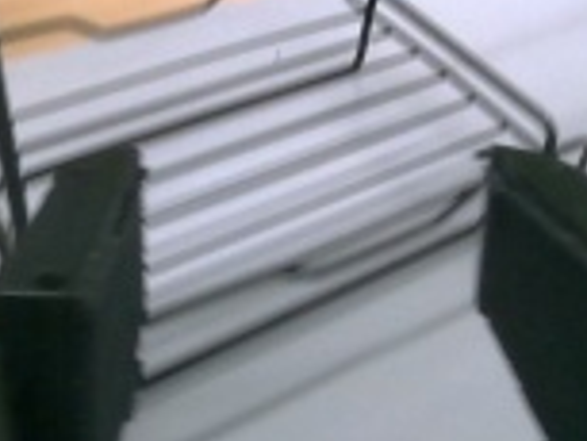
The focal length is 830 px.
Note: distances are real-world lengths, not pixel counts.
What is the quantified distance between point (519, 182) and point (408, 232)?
9.14 inches

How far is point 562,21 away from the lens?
45.1cm

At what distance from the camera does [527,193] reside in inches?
3.64

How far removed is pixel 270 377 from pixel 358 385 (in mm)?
29

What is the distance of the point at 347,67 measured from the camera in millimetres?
391

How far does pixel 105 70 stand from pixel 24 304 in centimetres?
31.4

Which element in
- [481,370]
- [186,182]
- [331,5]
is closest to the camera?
[481,370]

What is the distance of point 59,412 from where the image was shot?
0.242 feet

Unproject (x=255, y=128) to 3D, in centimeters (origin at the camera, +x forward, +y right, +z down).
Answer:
(35.5, -1.7, -4.0)

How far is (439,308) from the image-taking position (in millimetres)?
302

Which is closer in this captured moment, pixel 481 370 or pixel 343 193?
pixel 481 370

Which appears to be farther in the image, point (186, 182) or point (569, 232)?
point (186, 182)

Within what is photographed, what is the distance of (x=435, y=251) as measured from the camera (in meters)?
0.32

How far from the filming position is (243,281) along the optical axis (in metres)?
0.30

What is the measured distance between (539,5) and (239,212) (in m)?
0.24

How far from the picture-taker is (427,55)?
410mm

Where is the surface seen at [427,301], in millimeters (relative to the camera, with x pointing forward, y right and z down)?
(303, 47, 28)

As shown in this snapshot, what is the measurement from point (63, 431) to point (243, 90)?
1.006 ft

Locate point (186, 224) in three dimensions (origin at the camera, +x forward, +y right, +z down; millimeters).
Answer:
(313, -41, 1)

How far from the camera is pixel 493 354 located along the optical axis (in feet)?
0.96

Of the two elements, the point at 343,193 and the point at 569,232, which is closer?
the point at 569,232

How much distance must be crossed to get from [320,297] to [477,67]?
0.15m

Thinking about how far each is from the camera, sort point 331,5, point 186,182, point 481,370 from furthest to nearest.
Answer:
point 331,5 > point 186,182 > point 481,370
